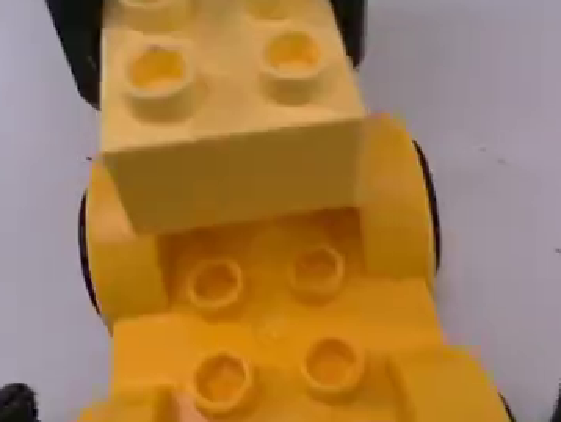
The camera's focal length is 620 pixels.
> How far does the yellow block at (248, 174) lie from the point of view of this shot? Reply in plain English.
The camera is separated from the yellow block at (248, 174) by 79 millimeters.
> Now find how far the yellow block at (248, 174) is from point (342, 141). Reply in plain English.
Measured point to point, point (342, 141) and the yellow block at (248, 174) are 13 millimeters apart.
> At what distance from the camera does point (254, 94) appear? Reply in plain English.
Seen from the camera, point (254, 94) lies at a depth of 77 millimeters.
